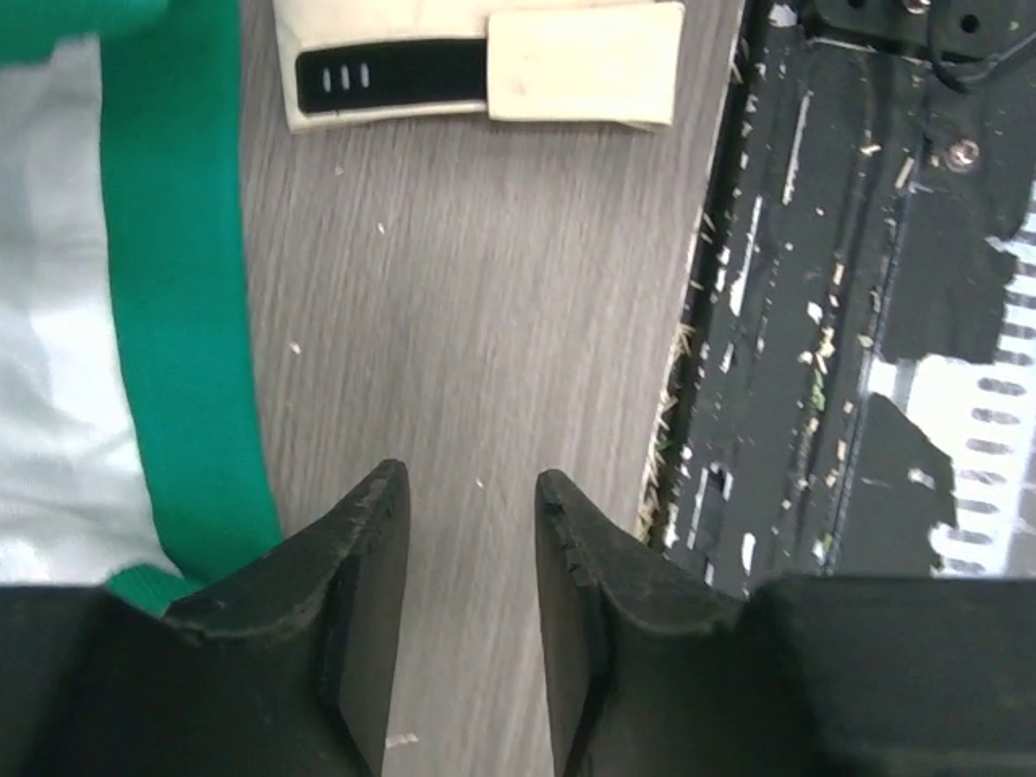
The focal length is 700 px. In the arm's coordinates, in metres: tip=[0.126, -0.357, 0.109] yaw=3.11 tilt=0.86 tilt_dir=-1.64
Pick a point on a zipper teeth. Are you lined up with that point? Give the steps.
Zipper teeth: at (1002, 387)
Spot straight below the gripper: (459, 440)
Gap right in the image ≈ 0.194 m
Gap up in the image ≈ 0.019 m
Image right, in the arm's axes = (cos(yaw), sin(yaw)) = (cos(3.11), sin(3.11)) = (-1.000, 0.032)
Image up, in the arm's axes = (-sin(yaw), cos(yaw)) = (-0.032, -1.000)
Move = gap right × image right + gap up × image up = 0.194 × (-1.000, 0.032) + 0.019 × (-0.032, -1.000) = (-0.195, -0.013) m
Target = tip + move = (0.126, -0.357) + (-0.195, -0.013) = (-0.069, -0.370) m
Distance to move = √((-0.195)² + (-0.013)²) = 0.195 m
Lined up (within 0.02 m)? 0.195 ≥ 0.02, so no
